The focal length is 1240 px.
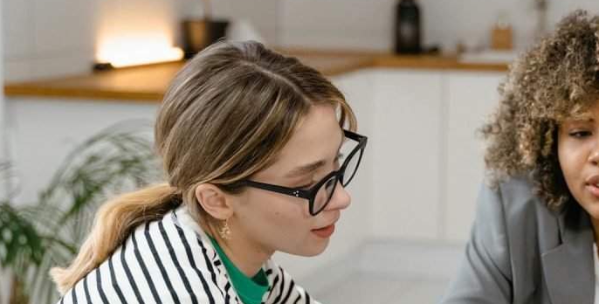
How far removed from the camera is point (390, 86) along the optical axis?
4.72 metres

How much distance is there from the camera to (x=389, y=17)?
5347mm

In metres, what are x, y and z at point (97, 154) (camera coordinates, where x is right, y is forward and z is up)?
(-0.56, 3.50, -0.01)

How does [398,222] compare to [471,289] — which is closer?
[471,289]

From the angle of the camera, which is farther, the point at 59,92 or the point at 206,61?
the point at 59,92

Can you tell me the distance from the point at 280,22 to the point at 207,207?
429cm

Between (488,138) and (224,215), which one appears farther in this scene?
(488,138)

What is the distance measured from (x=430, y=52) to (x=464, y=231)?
786mm

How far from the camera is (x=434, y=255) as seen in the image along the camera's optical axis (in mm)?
4916

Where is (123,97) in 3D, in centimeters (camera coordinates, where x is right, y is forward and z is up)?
(-48, 347, 15)

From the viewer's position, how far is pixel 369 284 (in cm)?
480

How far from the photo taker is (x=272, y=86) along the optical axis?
1.25 meters

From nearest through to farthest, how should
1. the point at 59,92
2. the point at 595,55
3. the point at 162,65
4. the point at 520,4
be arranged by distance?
the point at 595,55 → the point at 59,92 → the point at 162,65 → the point at 520,4

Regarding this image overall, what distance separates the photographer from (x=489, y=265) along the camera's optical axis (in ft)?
5.56

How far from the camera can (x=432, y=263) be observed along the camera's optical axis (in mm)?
4925

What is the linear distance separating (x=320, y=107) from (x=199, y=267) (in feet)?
0.67

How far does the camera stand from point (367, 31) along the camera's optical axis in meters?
5.38

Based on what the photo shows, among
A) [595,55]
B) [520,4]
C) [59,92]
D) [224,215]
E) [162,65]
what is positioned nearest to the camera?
[224,215]

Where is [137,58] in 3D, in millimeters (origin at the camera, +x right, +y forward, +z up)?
(-549, 4292, 320)

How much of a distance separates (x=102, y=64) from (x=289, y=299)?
2658mm

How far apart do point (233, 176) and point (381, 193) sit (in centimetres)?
361

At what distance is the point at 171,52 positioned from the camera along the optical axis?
4.50 m

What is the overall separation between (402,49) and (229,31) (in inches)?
31.5
